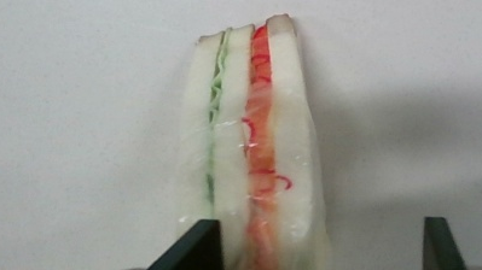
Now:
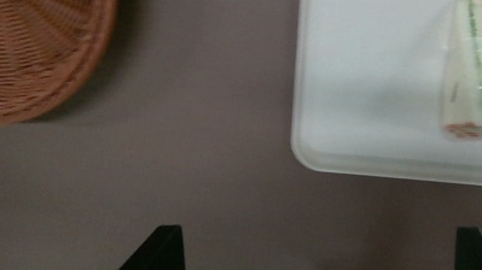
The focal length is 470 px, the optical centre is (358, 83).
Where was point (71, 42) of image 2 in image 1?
out of view
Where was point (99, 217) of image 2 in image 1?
out of view
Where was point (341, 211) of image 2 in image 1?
out of view
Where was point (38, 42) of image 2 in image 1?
out of view
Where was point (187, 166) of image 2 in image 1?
out of view
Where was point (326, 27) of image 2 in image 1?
out of view
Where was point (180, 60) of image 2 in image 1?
out of view
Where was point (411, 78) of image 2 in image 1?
[148, 224]
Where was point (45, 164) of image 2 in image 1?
out of view
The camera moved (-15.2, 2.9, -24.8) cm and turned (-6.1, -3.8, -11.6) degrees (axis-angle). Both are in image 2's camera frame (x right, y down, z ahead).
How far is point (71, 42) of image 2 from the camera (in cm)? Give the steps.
Match in image 1: out of view, so can't triangulate
Depth: about 47.1 cm
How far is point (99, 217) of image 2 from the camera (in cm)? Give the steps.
Match in image 1: out of view, so can't triangulate
Depth: about 53.2 cm
